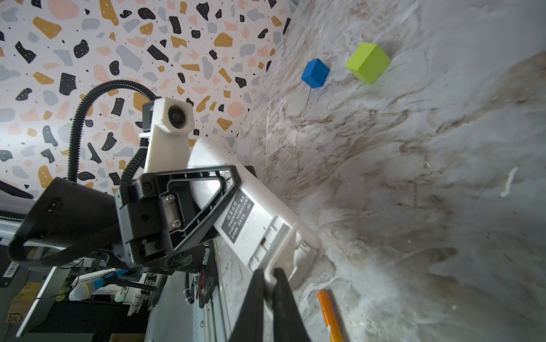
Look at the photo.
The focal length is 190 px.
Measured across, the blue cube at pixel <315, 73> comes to 0.038 metres.
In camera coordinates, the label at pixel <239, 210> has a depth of 0.141 metres.
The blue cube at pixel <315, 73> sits 0.313 metres from the camera.
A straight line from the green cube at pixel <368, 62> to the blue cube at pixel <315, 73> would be 0.109 metres long.
